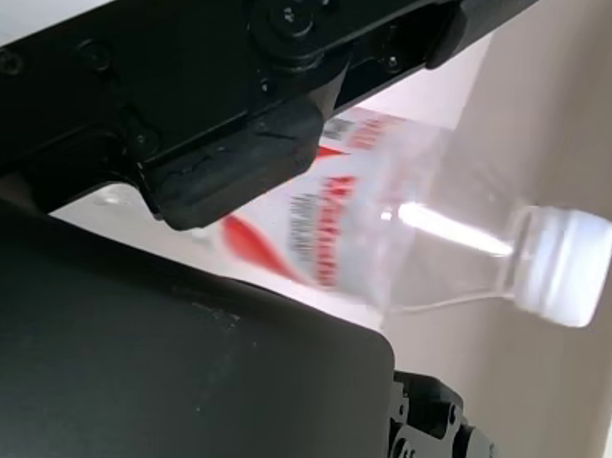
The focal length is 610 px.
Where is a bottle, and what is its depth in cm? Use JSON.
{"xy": [397, 223], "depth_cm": 16.7}
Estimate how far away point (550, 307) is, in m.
0.17
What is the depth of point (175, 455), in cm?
6.5
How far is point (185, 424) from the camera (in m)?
0.07
